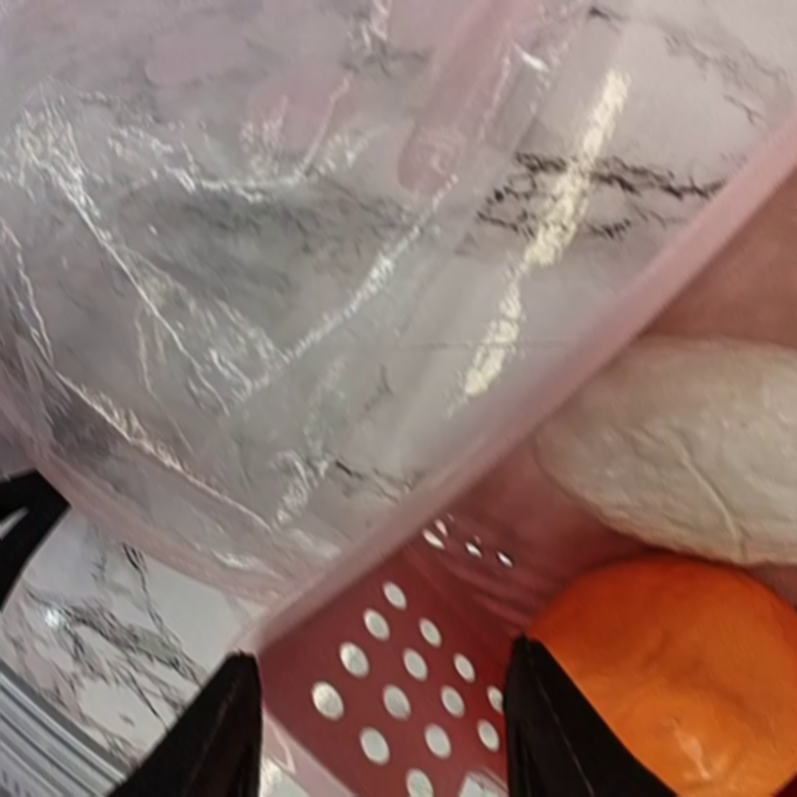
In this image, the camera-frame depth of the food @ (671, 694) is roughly 9.8 cm.
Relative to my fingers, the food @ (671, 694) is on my right.
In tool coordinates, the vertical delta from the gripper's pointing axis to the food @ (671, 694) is 1.3 cm down.
